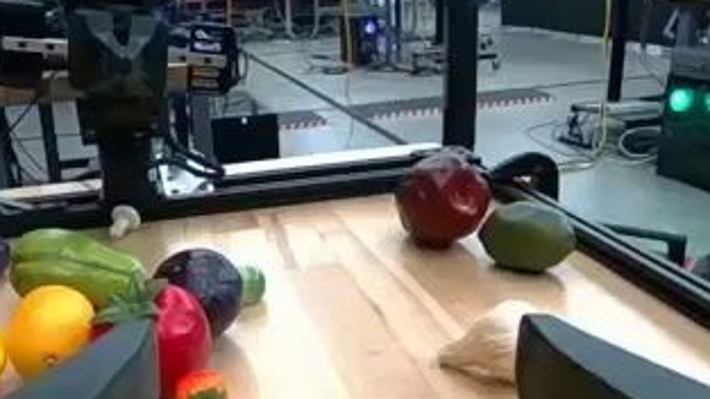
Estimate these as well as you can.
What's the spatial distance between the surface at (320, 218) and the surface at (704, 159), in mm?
About 2697 mm.
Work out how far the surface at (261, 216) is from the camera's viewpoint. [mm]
The surface at (261, 216) sits about 768 mm away.
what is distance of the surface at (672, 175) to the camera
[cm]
Roughly 322.5 cm.
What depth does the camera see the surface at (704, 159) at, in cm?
About 306.4 cm from the camera.
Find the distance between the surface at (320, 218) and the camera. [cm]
Around 75.4 cm.
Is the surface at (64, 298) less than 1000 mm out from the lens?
yep
